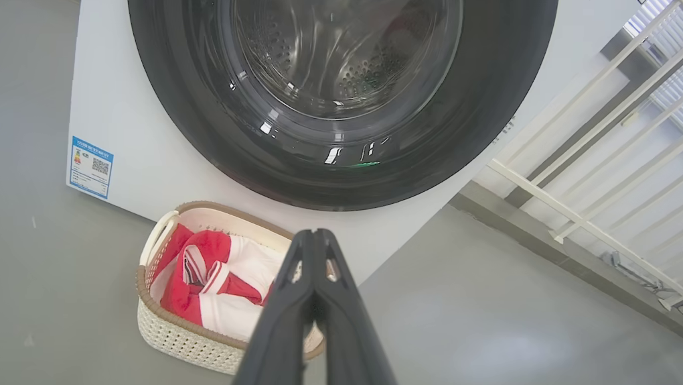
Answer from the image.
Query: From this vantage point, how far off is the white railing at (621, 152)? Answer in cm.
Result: 165.2
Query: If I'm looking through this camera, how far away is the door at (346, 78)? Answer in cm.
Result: 48.7
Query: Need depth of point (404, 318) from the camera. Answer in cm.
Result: 83.1
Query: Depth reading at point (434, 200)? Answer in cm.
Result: 57.6
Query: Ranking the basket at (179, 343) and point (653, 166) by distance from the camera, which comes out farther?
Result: point (653, 166)
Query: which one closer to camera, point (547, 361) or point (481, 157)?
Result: point (481, 157)
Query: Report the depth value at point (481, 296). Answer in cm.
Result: 113.8
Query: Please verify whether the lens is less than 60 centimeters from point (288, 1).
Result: Yes.
